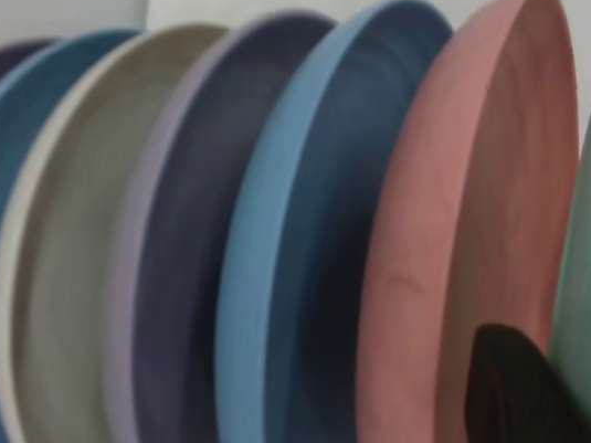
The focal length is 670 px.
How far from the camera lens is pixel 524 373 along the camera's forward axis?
4.24 inches

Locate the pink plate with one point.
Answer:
(474, 224)

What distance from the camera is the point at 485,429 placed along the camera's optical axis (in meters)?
0.114

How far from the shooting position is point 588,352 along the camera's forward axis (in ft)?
0.331

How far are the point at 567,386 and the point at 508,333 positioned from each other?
0.019 m

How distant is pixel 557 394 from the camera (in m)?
0.103

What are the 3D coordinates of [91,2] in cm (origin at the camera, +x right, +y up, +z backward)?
(-12.4, 13.3, -41.1)

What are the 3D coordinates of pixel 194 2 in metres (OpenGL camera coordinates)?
(-0.056, 0.122, -0.377)

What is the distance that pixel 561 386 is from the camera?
10.7 centimetres

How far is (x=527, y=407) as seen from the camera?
9.9 cm

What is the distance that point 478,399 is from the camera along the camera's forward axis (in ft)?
0.396

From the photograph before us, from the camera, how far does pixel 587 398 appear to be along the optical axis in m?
0.102
